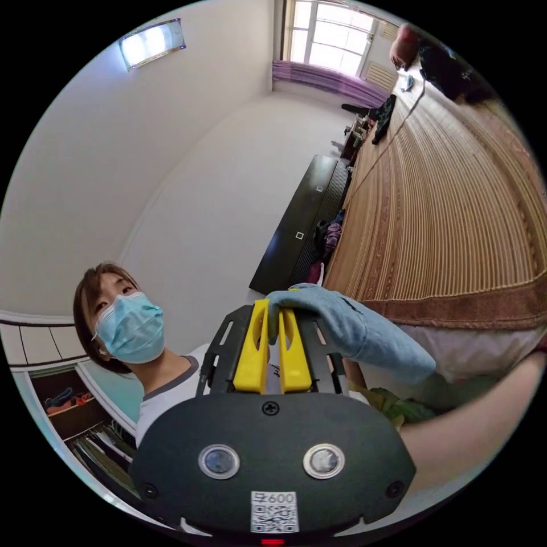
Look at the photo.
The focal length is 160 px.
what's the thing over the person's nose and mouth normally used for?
Filtering breath and limiting germ spread

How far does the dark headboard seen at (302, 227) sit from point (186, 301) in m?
1.44 meters

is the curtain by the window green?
No, it's purple.

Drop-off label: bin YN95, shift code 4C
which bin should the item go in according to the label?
YN95

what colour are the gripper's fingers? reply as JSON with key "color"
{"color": "yellow"}

